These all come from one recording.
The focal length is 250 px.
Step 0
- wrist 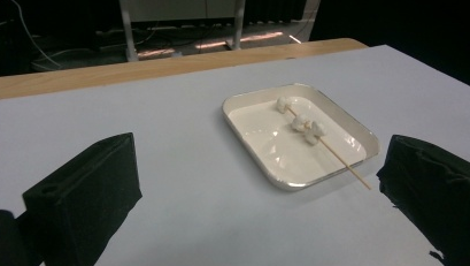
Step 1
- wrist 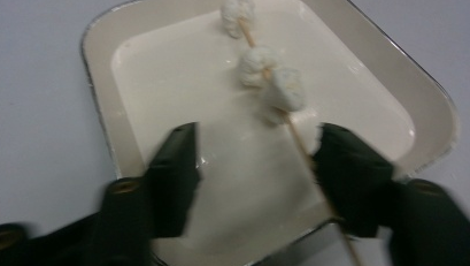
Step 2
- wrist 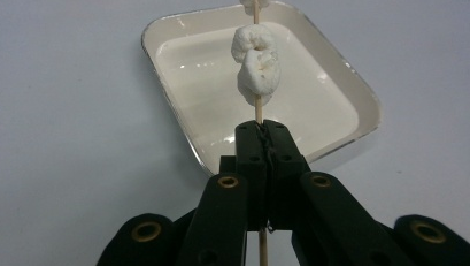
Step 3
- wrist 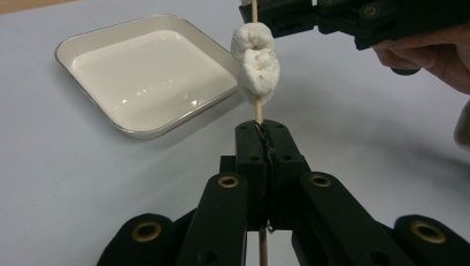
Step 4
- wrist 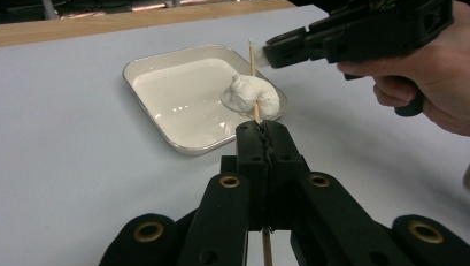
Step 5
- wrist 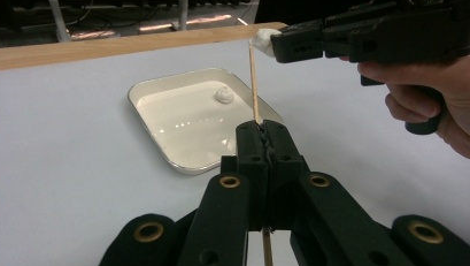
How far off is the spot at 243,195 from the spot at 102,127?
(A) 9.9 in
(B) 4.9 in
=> (A)
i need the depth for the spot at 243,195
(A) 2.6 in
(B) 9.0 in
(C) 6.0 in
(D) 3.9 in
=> (A)
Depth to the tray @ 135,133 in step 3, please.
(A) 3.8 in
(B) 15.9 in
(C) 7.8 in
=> (C)
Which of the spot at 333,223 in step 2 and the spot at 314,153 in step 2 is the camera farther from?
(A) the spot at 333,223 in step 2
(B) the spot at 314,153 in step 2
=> (B)
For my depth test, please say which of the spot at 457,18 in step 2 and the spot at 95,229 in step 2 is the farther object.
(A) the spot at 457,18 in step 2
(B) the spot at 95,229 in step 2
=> (A)
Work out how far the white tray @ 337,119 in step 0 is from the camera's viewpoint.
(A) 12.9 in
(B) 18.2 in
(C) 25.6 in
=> (A)
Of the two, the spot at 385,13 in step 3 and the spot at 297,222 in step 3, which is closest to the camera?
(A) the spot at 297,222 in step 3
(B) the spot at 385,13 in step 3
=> (A)
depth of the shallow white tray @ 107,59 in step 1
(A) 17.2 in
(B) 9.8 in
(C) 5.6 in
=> (C)
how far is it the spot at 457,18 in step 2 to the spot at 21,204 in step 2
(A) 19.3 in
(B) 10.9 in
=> (A)
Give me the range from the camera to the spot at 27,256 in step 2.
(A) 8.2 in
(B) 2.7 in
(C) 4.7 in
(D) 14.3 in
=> (C)
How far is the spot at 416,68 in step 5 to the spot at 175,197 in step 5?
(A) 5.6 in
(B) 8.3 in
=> (B)
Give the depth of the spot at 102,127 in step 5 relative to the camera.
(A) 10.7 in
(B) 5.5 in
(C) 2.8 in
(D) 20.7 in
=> (A)
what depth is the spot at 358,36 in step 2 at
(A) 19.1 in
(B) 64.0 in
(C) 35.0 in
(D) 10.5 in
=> (D)
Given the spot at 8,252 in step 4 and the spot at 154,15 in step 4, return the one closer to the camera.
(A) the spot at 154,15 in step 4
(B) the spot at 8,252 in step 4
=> (B)
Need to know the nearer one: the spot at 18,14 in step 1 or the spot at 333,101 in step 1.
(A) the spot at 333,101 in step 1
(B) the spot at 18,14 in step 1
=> (A)
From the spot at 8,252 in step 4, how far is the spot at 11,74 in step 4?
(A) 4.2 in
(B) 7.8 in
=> (B)
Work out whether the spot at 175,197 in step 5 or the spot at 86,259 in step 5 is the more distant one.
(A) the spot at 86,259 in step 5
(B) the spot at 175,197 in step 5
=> (B)
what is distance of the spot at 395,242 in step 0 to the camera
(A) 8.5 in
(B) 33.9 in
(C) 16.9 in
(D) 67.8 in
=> (A)
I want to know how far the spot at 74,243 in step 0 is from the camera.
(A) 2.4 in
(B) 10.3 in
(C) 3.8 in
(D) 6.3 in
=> (A)
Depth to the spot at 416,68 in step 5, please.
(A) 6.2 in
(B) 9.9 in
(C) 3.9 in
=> (A)
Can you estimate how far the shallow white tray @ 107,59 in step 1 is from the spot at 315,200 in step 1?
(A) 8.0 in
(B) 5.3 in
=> (B)
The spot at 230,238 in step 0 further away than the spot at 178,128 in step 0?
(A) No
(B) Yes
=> (A)
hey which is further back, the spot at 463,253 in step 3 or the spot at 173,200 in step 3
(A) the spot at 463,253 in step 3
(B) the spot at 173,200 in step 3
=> (B)
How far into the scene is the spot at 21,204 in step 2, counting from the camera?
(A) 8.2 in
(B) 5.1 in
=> (B)
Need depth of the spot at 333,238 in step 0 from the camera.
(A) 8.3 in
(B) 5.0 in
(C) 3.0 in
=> (A)
